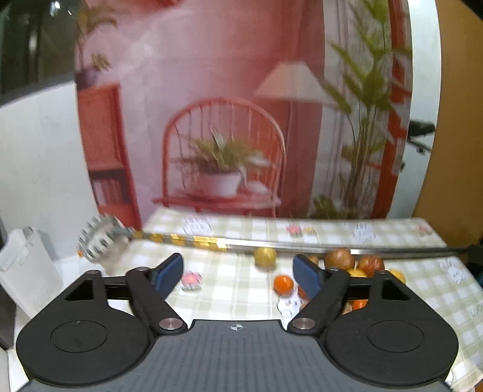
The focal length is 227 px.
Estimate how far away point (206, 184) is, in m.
0.736
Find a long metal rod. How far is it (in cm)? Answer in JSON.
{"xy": [302, 247], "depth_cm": 46.0}
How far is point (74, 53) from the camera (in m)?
0.510
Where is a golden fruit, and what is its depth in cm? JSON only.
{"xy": [265, 256], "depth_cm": 43.0}
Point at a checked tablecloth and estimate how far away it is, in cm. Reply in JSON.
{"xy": [230, 289], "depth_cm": 39.5}
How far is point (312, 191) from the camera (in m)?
0.747
